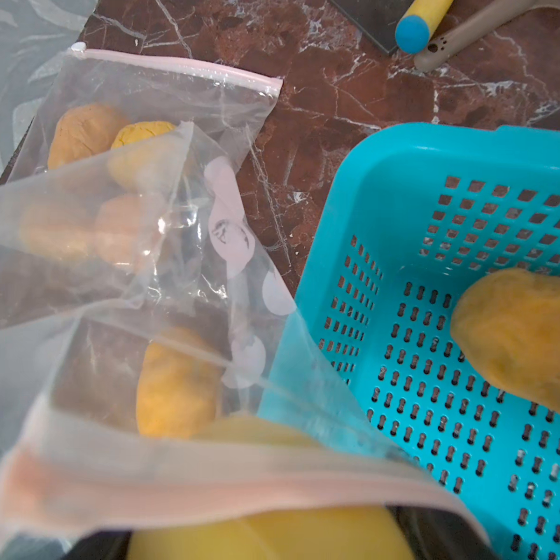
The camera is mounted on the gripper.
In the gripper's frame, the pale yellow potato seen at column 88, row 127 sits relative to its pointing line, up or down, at 78 millimeters up.
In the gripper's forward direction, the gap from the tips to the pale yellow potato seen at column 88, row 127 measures 255 millimeters.
